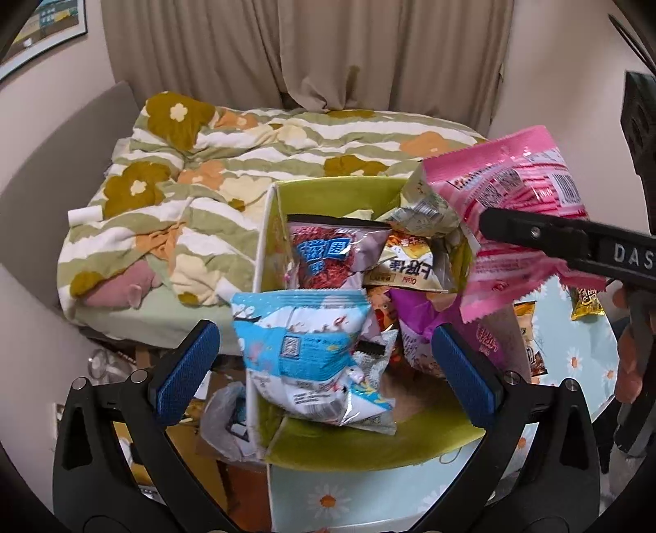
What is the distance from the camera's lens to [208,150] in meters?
0.851

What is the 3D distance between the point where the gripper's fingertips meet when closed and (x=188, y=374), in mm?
76

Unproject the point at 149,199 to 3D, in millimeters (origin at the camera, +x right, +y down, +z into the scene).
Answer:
(-576, -171, 656)

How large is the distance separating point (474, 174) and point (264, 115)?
120.5cm

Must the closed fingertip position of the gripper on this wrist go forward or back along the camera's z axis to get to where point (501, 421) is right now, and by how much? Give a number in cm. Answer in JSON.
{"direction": "back", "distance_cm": 8.3}

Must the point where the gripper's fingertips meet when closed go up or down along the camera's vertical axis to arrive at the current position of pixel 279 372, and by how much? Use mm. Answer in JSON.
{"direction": "down", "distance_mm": 41}

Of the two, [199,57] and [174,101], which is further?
[199,57]

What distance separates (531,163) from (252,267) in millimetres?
545

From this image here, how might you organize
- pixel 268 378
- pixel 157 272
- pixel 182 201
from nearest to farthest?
pixel 268 378 < pixel 157 272 < pixel 182 201

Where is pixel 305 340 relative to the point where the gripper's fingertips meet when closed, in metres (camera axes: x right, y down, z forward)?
(-0.012, 0.017, 0.009)

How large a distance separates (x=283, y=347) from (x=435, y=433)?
17.3 centimetres

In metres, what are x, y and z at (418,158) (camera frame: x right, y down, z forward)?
(0.345, -0.351, 0.860)

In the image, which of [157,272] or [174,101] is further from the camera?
[174,101]

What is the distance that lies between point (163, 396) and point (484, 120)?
1734 mm

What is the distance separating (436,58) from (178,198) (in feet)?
4.487

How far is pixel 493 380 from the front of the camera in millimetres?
63

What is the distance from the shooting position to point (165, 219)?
60.5cm

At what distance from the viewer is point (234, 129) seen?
88.4 centimetres

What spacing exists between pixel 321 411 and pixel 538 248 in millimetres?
160

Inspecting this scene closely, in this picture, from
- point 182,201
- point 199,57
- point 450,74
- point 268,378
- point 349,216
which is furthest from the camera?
point 450,74

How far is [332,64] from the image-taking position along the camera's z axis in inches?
38.03

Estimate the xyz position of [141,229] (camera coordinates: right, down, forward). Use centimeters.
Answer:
(-50.6, -6.1, 55.1)

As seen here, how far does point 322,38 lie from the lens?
2.798 feet

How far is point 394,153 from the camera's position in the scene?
891 millimetres

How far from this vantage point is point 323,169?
832 millimetres

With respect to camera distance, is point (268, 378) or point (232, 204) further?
point (232, 204)

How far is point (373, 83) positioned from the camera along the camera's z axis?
107.1cm
